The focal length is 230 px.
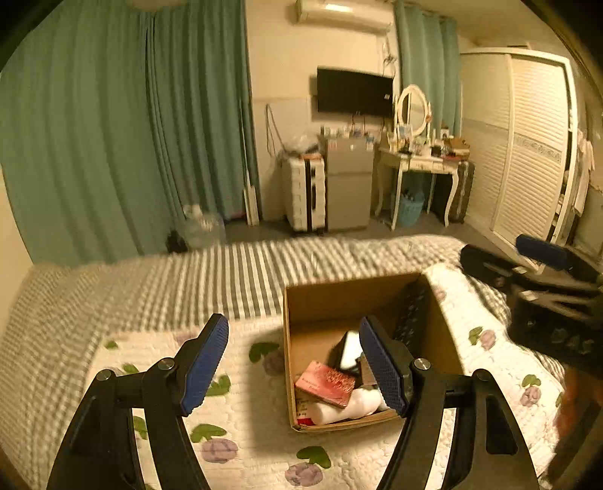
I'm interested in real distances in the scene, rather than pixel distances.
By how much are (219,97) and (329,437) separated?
2256 millimetres

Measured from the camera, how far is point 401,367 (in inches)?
2.91

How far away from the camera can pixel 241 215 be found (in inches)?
88.71

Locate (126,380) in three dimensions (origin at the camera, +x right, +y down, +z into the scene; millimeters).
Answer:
(-65, 48, 64)

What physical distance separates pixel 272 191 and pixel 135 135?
4.428 ft

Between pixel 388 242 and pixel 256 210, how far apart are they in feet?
5.873

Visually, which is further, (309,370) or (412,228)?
(412,228)

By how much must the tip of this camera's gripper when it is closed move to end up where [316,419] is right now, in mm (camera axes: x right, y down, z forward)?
(29, 161, 101)

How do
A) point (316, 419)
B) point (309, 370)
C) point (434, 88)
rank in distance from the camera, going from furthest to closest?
point (434, 88) → point (309, 370) → point (316, 419)

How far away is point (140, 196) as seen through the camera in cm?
142.6

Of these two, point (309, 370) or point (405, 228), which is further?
point (405, 228)

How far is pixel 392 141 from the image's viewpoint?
68.16 inches

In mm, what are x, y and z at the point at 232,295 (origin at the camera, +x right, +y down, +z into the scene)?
(-112, 68, 416)

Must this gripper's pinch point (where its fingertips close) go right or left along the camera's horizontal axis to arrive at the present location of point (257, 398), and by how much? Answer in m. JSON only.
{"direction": "left", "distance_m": 0.051}

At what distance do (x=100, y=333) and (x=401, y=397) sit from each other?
0.482 metres

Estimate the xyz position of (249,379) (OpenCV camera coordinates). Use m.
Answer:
(-0.064, 0.179, 0.307)

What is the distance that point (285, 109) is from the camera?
5.612 ft

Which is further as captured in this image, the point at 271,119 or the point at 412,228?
the point at 412,228

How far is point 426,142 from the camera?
1780mm

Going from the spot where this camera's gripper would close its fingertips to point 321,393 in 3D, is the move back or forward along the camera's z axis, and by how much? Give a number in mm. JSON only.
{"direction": "forward", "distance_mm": 113}

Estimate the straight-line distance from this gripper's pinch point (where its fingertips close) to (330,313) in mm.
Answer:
249

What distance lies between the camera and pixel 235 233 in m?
2.118

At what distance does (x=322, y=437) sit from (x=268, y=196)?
2.106 meters

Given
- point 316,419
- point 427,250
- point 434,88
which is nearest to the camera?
point 316,419

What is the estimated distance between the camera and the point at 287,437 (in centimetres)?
24.5

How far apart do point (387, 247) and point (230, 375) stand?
459mm

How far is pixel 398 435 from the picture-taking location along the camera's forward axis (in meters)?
0.231
